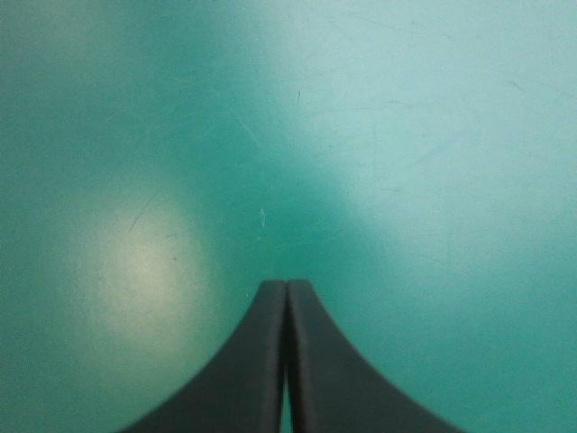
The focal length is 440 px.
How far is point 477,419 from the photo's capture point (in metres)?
0.238

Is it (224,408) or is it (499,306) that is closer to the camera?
(224,408)

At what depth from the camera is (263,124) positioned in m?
0.246

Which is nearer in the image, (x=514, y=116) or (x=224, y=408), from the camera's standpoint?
(x=224, y=408)

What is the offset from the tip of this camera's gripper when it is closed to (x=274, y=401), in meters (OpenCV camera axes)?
(-0.003, 0.000, -0.051)

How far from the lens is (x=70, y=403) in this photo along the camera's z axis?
0.255m

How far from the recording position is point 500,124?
0.235 meters

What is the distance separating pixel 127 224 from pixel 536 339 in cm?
22.8

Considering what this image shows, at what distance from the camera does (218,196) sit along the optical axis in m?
0.248

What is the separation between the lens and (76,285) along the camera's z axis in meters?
0.254

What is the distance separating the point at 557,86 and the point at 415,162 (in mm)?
81

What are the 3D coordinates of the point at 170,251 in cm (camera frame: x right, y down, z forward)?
(-6.4, 3.2, 25.0)

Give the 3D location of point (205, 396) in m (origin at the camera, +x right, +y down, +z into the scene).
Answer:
(-0.012, 0.030, 0.068)

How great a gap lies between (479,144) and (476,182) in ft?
0.065

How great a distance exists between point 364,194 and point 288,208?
0.042 metres

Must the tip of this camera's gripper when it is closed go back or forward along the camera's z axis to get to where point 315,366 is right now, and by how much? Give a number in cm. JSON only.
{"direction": "back", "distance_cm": 4.3}

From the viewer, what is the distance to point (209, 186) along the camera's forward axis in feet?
0.814

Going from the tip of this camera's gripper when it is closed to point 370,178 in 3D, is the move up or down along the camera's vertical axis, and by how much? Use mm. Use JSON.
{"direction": "up", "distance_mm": 40}

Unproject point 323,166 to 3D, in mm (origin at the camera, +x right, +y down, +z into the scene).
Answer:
(21, -15, 243)

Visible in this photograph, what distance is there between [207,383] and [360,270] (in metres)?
0.179

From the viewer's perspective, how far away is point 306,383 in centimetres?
7.2

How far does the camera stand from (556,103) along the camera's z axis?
0.232m

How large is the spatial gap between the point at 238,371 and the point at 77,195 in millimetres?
212

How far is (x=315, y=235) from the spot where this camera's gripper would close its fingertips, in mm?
125

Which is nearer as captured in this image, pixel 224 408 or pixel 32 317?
pixel 224 408
